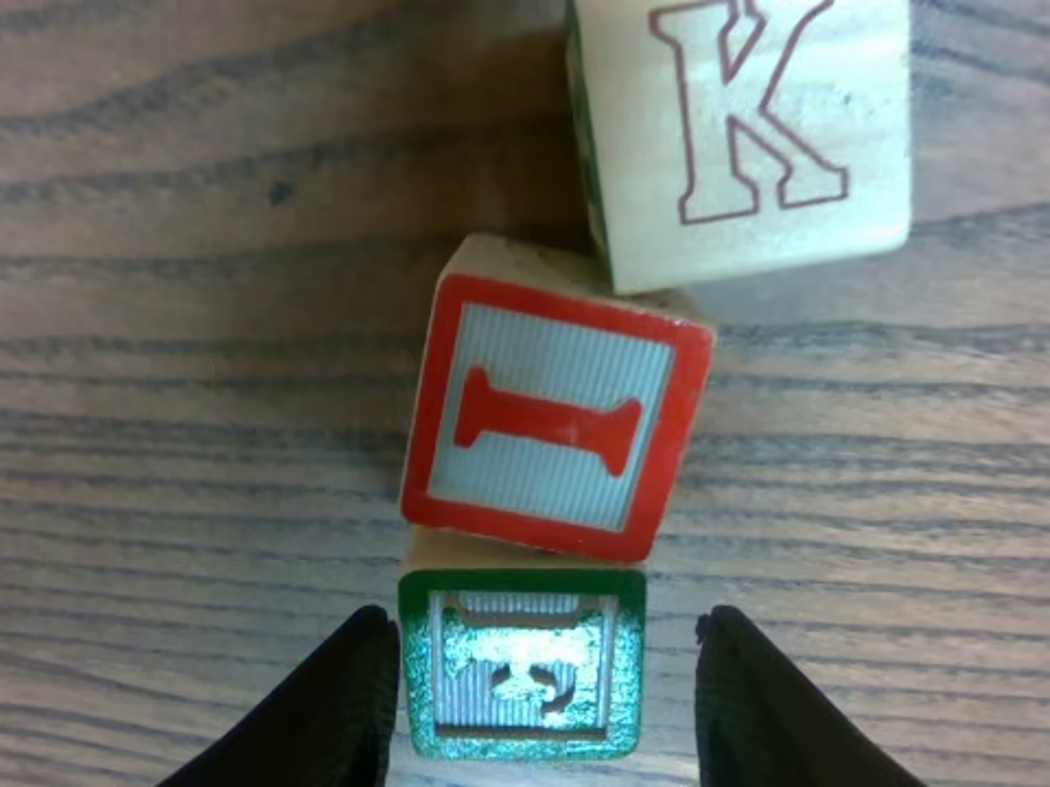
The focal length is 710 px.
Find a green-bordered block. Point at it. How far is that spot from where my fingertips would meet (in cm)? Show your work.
Where the fingertips would meet: pixel (531, 646), depth ≈ 9.5 cm
Green-bordered block: pixel (523, 637), depth ≈ 8.3 cm
Ahead = object depth - fingertip depth = 8.3 - 9.5 = -1.2 cm
Right of the fingertips ≈ -0.1 cm
Down from the fingertips ≈ -0.5 cm
Distance = √(ahead² + right² + down²) = √((-1.2)² + (-0.1)² + (-0.5)²) = 1.3 cm
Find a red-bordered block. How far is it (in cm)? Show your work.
Position in the image: (563, 379)
Edge pixels: (422, 374), (690, 427)
Apparent size = √((690 - 422)² + (427 - 374)²) = 273 px
Physical size ≈ 2.9 cm
Distance from the camera = focal length · physical size / apparent size = 710 · 2.9 / 273 = 7.5 cm
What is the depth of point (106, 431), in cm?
11.0
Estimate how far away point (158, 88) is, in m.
0.094
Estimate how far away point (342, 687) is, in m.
0.072
